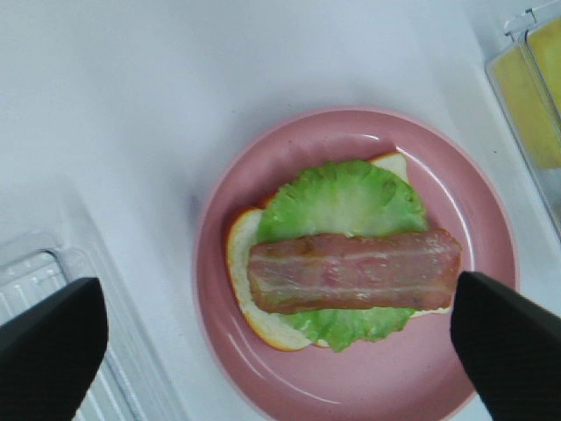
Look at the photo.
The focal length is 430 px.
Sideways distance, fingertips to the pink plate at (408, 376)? Probably 89mm to the right.
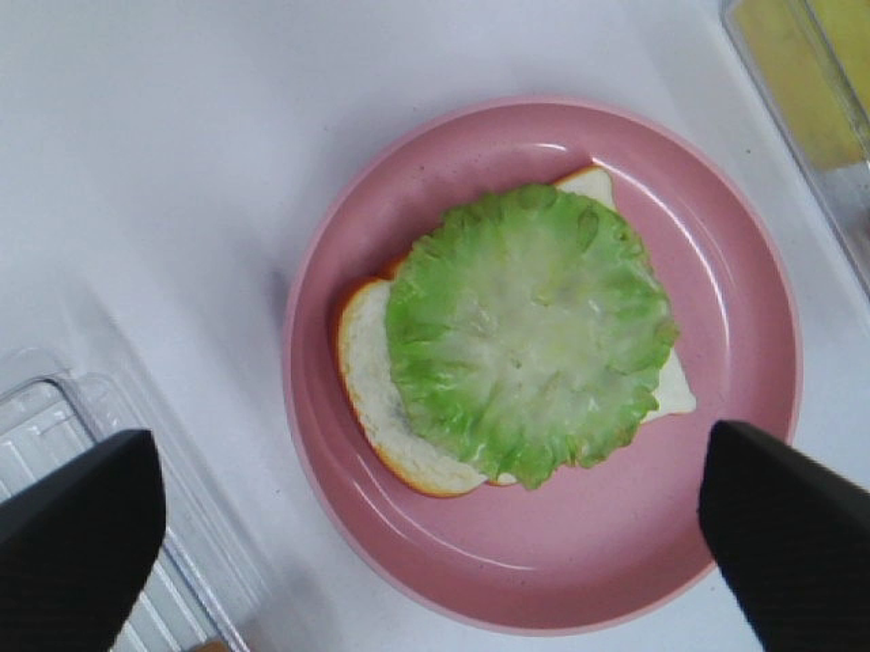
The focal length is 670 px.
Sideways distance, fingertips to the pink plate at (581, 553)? Probably 65mm to the right.
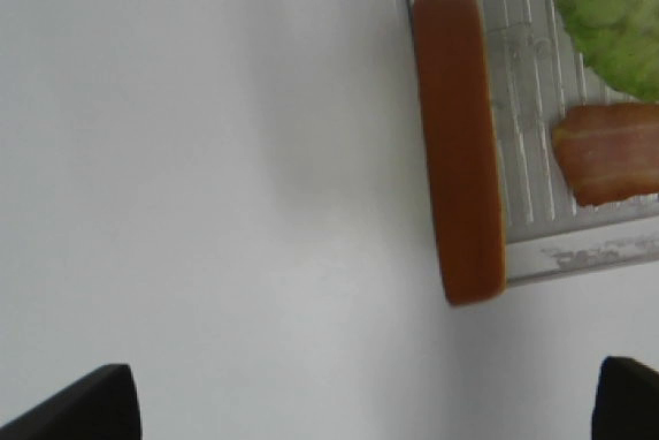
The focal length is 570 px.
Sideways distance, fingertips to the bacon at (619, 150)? Probably 129mm to the right.
